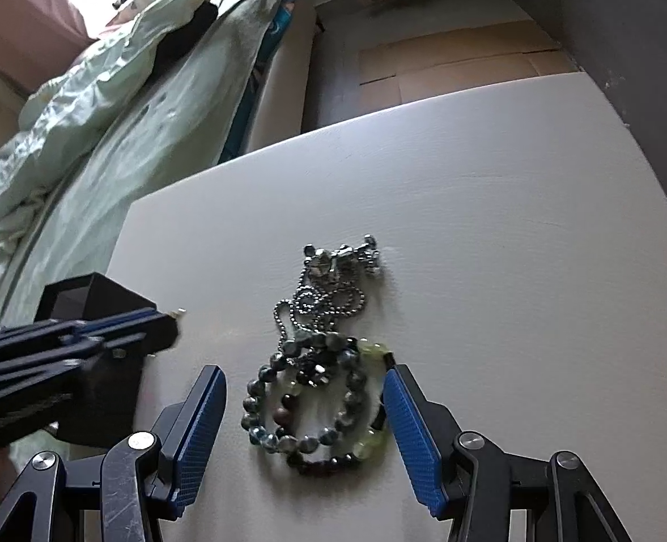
If you measured straight from the box at pixel 92,297 to the point at 207,216 with a ruler, what would you get? -> 10.9 centimetres
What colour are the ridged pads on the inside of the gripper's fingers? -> The ridged pads are blue.
Is the point at 560,229 out past 5.7 centimetres from the camera? -> yes
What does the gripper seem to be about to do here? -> Pick up beaded jewellery
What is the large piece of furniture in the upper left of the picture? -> It looks like a bed with rumpled pale green bedding.
Tell me the distance from the camera to the box at pixel 92,297. -> 18.4 centimetres
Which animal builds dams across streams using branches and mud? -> The beaver
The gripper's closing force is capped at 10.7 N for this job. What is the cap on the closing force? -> 10.7 N
